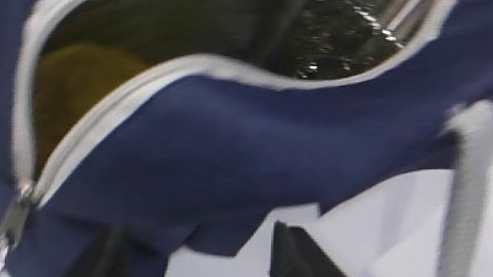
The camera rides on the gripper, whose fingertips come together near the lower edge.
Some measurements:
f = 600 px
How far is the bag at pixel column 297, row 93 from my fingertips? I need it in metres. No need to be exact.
0.08 m

